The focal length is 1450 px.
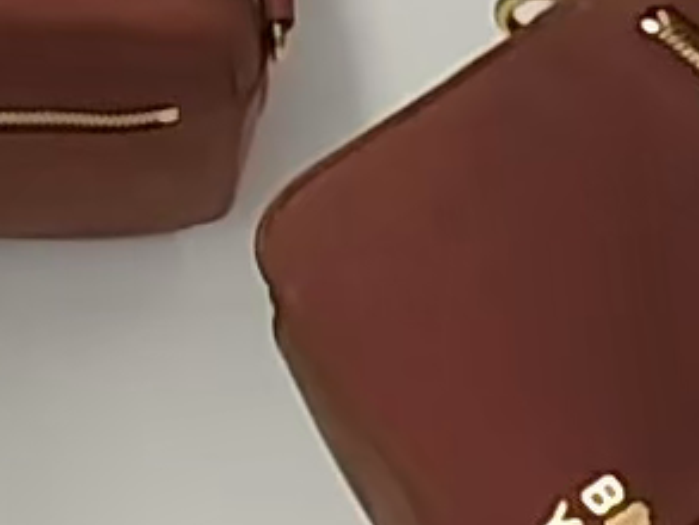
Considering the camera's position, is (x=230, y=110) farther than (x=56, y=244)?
No

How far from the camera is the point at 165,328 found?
42.0 centimetres

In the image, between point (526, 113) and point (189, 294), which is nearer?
point (526, 113)

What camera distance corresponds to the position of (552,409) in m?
0.23

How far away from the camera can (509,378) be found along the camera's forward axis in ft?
0.78

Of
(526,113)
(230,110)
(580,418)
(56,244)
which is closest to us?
(580,418)

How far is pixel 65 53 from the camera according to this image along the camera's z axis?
324 millimetres

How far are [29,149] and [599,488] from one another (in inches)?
7.16

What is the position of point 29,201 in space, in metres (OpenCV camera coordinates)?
(-0.087, -0.017, 0.387)

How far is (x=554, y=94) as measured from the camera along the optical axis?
267 mm

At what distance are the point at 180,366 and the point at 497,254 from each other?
187 millimetres

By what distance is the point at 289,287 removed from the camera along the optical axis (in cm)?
26.0

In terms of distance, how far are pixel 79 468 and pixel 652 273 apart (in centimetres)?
21.7

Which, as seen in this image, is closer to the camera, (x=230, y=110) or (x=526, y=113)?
(x=526, y=113)

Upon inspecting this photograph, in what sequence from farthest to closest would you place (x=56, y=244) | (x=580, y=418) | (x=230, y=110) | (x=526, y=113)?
1. (x=56, y=244)
2. (x=230, y=110)
3. (x=526, y=113)
4. (x=580, y=418)

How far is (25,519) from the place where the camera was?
0.40 metres

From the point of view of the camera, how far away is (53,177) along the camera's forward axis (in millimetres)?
372

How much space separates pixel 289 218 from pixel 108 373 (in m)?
0.16

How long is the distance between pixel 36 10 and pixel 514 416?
0.478ft

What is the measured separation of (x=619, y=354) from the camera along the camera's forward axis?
23.6cm

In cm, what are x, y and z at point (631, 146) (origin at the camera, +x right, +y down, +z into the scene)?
(4.8, -2.0, 25.6)

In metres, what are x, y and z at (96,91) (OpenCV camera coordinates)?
(-0.059, -0.040, 0.336)
